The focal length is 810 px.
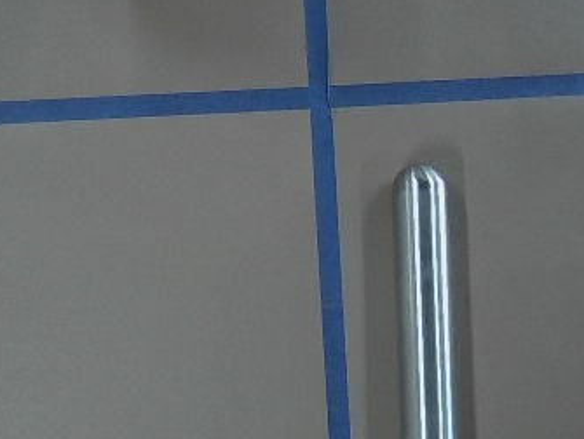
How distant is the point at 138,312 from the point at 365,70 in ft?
0.486

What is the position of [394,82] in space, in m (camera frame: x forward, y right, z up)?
(0.366, 0.046, 0.061)

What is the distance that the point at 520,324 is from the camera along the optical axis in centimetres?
36.8

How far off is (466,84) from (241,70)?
101 mm

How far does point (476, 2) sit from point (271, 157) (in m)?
0.116

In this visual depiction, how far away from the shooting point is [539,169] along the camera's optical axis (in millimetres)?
369

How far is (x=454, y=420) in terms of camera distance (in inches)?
14.15

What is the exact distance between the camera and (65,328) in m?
0.358

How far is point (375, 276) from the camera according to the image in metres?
0.365

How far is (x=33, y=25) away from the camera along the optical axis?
1.175 ft

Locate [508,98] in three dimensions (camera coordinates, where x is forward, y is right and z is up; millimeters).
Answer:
(368, 98, 55)

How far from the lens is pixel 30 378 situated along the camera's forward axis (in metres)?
0.357

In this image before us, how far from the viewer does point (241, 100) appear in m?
0.362

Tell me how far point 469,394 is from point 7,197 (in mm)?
225

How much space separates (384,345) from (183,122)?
0.441ft

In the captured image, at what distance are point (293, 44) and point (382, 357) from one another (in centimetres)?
14.6

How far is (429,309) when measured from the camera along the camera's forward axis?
0.356m

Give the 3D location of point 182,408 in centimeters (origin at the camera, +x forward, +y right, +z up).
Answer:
(36.0, -4.9, -8.5)
